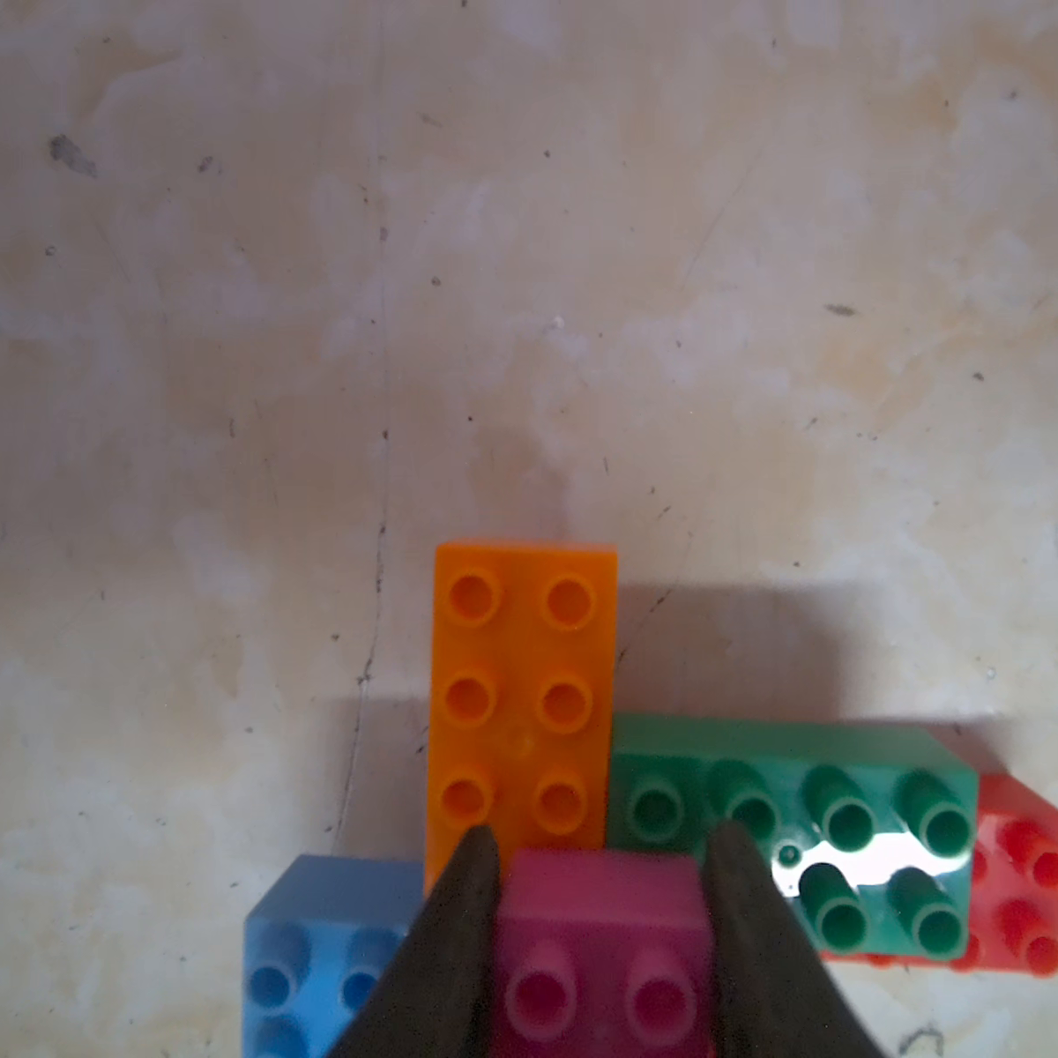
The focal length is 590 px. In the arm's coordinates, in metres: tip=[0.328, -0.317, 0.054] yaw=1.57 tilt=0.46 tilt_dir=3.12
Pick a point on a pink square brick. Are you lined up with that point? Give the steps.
Pink square brick: pixel (603, 927)
Spot straight below the gripper: (595, 858)
Error right in the image ≈ 0.001 m
Error up in the image ≈ 0.000 m
Image right, in the arm's axes = (cos(yaw), sin(yaw)) = (cos(1.57), sin(1.57)) = (0.001, 1.000)
Image up, in the arm's axes = (-sin(yaw), cos(yaw)) = (-1.000, 0.001)
Move = error right × image right + error up × image up = 0.001 × (0.001, 1.000) + 0.000 × (-1.000, 0.001) = (0.000, 0.001) m
New position = tip + move = (0.328, -0.317) + (0.000, 0.001) = (0.328, -0.316) m
Distance to move = √(0.000² + 0.001²) = 0.001 m
Lined up (within 0.02 m)? 0.001 < 0.02, so yes
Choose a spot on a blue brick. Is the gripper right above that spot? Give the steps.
Blue brick: pixel (327, 927)
Spot straight below the gripper: (595, 858)
Error right in the image ≈ -0.048 m
Error up in the image ≈ -0.018 m
Image right, in the arm's axes = (cos(yaw), sin(yaw)) = (cos(1.57), sin(1.57)) = (0.001, 1.000)
Image up, in the arm's axes = (-sin(yaw), cos(yaw)) = (-1.000, 0.001)
Move = error right × image right + error up × image up = -0.048 × (0.001, 1.000) + (-0.018) × (-1.000, 0.001) = (0.018, -0.048) m
New position = tip + move = (0.328, -0.317) + (0.018, -0.048) = (0.346, -0.365) m
Distance to move = √(0.018² + (-0.048)²) = 0.051 m
Lined up (within 0.02 m)? 0.051 ≥ 0.02, so no
